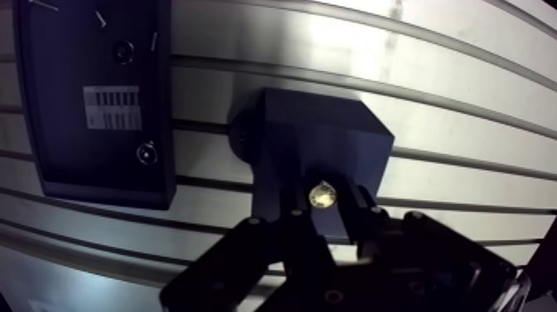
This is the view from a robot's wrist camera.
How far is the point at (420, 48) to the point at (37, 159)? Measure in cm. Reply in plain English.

Roughly 32.3cm in a straight line.

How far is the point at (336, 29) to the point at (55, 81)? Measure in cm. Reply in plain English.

Roughly 22.2cm in a straight line.

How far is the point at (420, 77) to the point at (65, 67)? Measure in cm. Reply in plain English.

Roughly 27.9cm in a straight line.

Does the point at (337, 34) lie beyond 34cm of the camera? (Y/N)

N

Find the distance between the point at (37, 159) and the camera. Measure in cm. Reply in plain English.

Estimated at 21.9cm.

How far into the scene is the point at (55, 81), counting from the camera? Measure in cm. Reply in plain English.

21.1cm or so.

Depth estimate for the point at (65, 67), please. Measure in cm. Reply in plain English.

It's about 20.7cm away.

